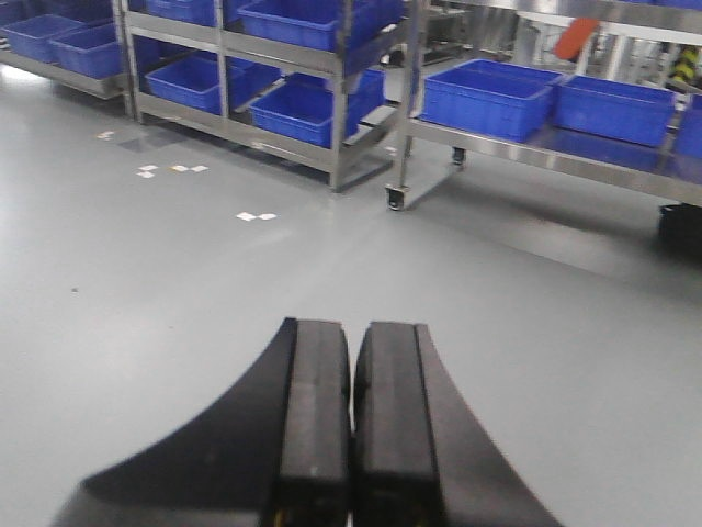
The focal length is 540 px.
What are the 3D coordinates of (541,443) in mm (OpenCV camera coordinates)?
(457, 457, 1231)

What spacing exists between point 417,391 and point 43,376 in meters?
1.465

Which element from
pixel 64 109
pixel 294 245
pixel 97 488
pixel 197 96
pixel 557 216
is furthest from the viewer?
pixel 64 109

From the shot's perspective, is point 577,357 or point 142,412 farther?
point 577,357

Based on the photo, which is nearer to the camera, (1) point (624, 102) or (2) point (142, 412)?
(2) point (142, 412)

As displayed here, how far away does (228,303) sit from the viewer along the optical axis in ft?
5.299

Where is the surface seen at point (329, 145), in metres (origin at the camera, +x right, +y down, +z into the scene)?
(-0.038, -0.408, 2.338)

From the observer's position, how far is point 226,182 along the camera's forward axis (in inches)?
93.14

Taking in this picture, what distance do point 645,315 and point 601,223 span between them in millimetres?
625

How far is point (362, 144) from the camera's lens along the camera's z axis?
2391 mm

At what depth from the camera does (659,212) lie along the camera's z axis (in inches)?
84.91

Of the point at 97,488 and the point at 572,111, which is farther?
the point at 572,111

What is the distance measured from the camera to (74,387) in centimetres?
130.4

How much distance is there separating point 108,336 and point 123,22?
1864 millimetres

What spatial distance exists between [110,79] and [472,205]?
6.638 feet

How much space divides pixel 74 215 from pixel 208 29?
3.267 ft

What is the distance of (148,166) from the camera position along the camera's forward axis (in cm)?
246.5

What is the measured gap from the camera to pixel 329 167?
230.6 cm

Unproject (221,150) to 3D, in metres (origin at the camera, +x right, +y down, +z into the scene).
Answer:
(-0.582, -0.441, 2.691)

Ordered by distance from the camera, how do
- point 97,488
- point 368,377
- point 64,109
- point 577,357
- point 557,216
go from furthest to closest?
point 64,109 > point 557,216 > point 577,357 > point 368,377 > point 97,488

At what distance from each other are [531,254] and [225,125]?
58.72 inches

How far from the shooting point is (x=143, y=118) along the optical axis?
2.953 meters

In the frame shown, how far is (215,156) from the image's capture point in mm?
2614
